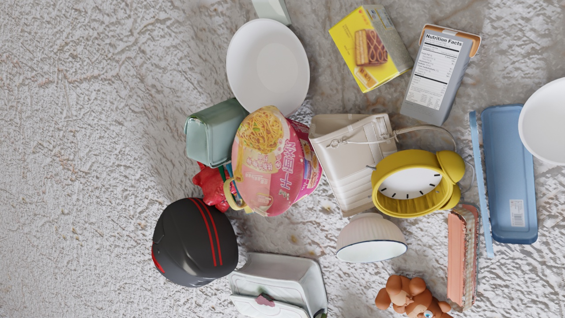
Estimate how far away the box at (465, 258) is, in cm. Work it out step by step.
Opposite edges: (463, 203), (462, 311)
True size ≈ 17.2 cm
Size in pixels = √((463 − 462)² + (311 − 203)²) = 108 px
Focal length ≈ 410 px
Depth = focal length × true size / size in pixels = 410 × 17.2 / 108 = 65.3 cm
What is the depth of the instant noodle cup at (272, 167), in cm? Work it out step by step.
Opposite edges: (272, 105), (272, 216)
True size ≈ 19.0 cm
Size in pixels = 216 − 105 = 111 px
Depth = focal length × true size / size in pixels = 410 × 19.0 / 111 = 70.2 cm
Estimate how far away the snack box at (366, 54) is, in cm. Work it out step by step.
Opposite edges: (351, 11), (390, 80)
True size ≈ 11.3 cm
Size in pixels = √((390 − 351)² + (80 − 11)²) = 79 px
Depth = focal length × true size / size in pixels = 410 × 11.3 / 79 = 58.6 cm
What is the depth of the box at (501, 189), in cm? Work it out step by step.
Opposite edges: (496, 106), (514, 243)
True size ≈ 19.0 cm
Size in pixels = √((514 − 496)² + (243 − 106)²) = 138 px
Depth = focal length × true size / size in pixels = 410 × 19.0 / 138 = 56.4 cm
